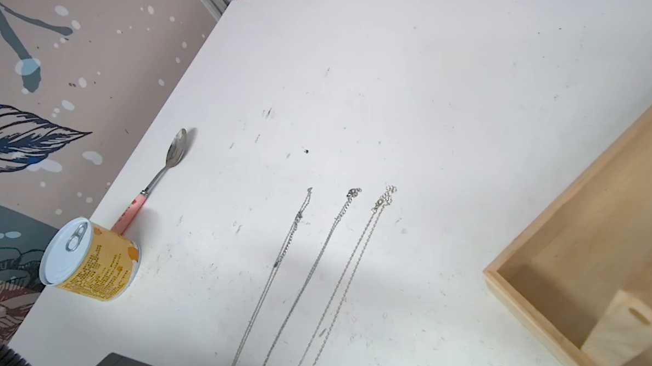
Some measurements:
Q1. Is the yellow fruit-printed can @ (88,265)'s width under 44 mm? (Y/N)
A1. N

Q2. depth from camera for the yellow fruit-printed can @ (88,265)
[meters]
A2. 0.394

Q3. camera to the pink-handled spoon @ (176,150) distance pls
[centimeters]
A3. 50.4

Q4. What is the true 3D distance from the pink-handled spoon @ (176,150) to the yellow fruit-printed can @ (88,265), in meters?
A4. 0.177

